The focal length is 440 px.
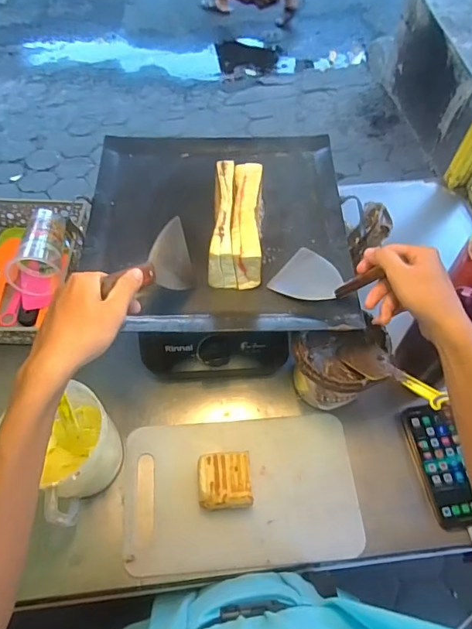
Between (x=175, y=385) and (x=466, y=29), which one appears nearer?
(x=175, y=385)

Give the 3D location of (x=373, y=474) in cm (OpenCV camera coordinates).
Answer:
(19.6, 22.9, 62.0)

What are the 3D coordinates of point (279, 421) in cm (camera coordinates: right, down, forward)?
(6.6, 16.3, 66.1)

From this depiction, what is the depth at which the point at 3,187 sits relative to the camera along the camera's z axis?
206.8cm

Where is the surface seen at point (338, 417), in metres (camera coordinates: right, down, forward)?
(0.157, 0.158, 0.666)

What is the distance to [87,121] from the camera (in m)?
2.498

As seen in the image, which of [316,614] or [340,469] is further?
[340,469]

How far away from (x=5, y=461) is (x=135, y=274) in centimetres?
20.3

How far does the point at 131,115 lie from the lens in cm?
247.6

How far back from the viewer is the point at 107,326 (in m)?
0.396

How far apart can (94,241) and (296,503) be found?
473mm

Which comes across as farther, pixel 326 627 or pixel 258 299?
pixel 258 299

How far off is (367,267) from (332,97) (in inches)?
86.05

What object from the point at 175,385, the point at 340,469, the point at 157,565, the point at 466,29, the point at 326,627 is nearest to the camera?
the point at 326,627

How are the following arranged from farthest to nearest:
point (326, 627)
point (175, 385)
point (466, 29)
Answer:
1. point (466, 29)
2. point (175, 385)
3. point (326, 627)

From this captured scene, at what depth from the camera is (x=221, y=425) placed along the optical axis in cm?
64.7

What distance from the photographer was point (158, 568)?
1.833ft

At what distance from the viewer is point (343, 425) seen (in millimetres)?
660

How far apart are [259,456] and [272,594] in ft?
0.704

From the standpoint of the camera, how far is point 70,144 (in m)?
2.375

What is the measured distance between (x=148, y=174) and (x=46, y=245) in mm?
211

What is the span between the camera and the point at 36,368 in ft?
1.180

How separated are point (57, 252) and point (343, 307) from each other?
491 millimetres
